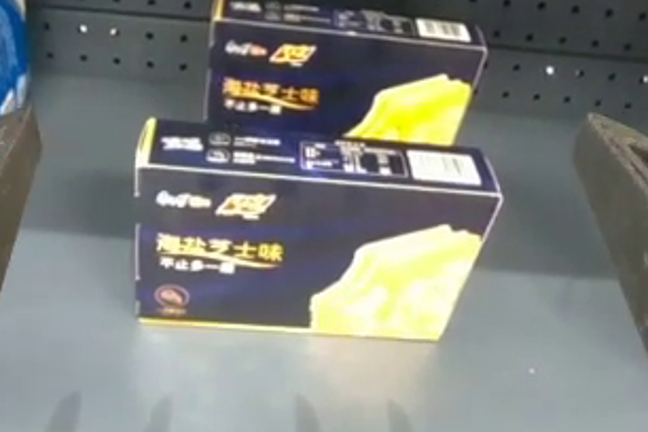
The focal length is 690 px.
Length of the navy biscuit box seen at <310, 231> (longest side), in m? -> 0.158 meters
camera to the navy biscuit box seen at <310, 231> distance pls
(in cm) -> 31.3 centimeters
